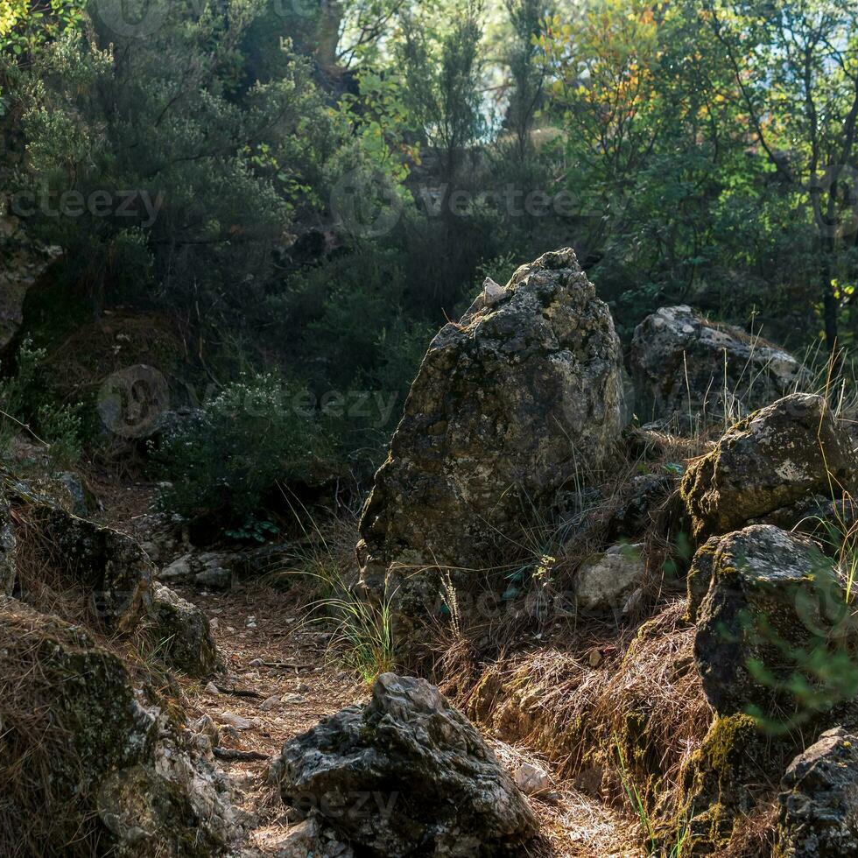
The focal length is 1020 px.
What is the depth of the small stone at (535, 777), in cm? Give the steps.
Opposite edges: (513, 779), (551, 779)
Real size ≈ 14.0 cm
Size in the image = 551 − 513 = 38 px
Distance = focal length × real size ÷ size in the image = 1020 × 14.0 ÷ 38 = 375.8 cm
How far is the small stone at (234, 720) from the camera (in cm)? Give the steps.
Opposite edges: (217, 715), (255, 726)
Real size ≈ 16.4 cm
Size in the image = √((255 − 217)² + (726 − 715)²) = 40 px
Distance = focal length × real size ÷ size in the image = 1020 × 16.4 ÷ 40 = 418.2 cm
